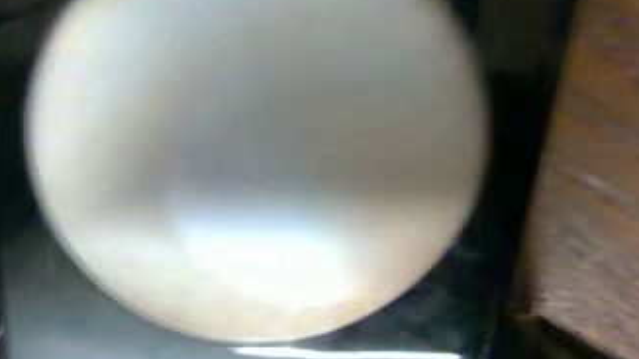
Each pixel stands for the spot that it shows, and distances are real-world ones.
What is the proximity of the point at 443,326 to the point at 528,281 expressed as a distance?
14mm

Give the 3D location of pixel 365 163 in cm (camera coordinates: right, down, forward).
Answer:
(0.5, -0.2, 8.0)

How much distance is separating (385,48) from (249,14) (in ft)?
0.05

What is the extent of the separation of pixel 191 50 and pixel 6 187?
0.04 metres

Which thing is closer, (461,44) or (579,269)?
(461,44)

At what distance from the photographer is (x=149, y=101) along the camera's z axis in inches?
2.90

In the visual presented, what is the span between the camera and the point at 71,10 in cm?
7.3

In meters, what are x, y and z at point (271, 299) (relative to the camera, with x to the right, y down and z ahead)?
(-0.007, 0.016, 0.087)

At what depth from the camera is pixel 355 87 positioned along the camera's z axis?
0.251 ft

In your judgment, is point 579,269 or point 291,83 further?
point 579,269

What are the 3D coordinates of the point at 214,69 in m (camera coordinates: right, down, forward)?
(-0.012, -0.013, 0.073)

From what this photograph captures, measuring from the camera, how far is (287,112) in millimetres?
76

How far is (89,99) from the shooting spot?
0.07 meters

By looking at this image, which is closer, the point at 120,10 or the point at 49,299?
the point at 120,10

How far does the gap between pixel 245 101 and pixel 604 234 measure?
60mm

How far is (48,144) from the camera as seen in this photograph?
0.08 meters

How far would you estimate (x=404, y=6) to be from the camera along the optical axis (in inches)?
2.95

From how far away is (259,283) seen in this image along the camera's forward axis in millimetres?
86

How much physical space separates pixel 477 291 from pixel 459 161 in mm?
24

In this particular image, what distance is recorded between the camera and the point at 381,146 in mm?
80
